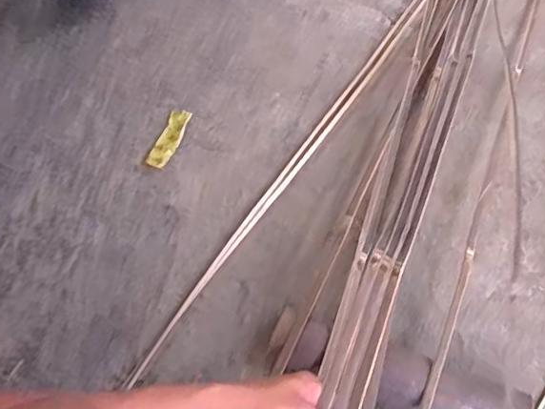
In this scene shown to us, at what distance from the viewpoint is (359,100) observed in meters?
0.864

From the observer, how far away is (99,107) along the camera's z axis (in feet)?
2.978

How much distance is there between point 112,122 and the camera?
2.929 feet

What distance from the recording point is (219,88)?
35.50 inches

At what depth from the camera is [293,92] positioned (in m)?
0.888

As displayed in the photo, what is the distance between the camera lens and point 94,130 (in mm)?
889

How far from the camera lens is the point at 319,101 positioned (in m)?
0.875

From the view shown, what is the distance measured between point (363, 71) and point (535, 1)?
0.367 metres

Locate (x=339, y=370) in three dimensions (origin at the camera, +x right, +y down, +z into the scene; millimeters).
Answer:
(70, 159, 534)

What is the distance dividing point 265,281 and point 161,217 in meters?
0.180

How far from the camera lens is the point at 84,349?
2.479 feet

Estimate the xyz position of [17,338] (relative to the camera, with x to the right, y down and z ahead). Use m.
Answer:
(-0.315, 0.165, 0.771)

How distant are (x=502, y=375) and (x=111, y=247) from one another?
21.99 inches

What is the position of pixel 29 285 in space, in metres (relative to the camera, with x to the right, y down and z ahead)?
(-0.316, 0.102, 0.800)

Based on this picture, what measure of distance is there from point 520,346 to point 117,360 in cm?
52.4

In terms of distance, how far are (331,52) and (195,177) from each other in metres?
0.320

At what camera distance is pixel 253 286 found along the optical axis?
0.761m

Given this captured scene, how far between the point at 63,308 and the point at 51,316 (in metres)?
0.016
